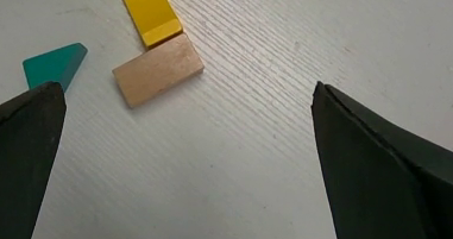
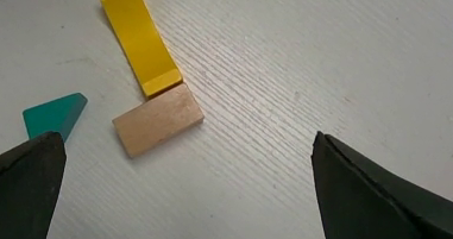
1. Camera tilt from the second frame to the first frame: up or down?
down
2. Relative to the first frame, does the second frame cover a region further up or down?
up
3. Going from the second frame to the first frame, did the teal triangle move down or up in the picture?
up
